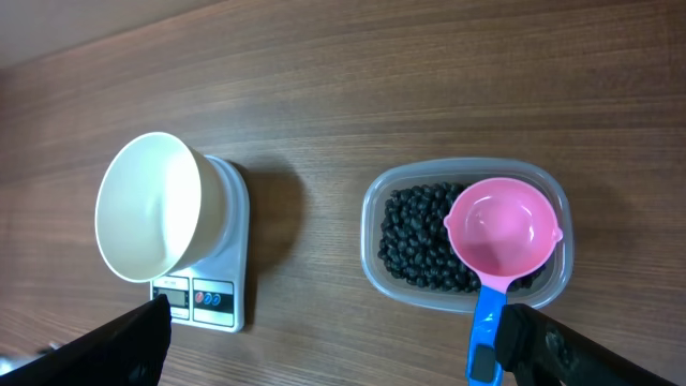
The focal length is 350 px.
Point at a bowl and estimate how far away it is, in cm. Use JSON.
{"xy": [463, 171], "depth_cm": 28.8}
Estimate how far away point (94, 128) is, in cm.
61.0
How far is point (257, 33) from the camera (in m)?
0.492
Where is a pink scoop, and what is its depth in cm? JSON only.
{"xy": [501, 220], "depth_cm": 27.7}
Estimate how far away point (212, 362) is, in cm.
43.8
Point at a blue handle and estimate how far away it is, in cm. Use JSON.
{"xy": [479, 339], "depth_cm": 25.3}
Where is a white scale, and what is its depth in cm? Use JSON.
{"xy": [204, 288], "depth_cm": 43.4}
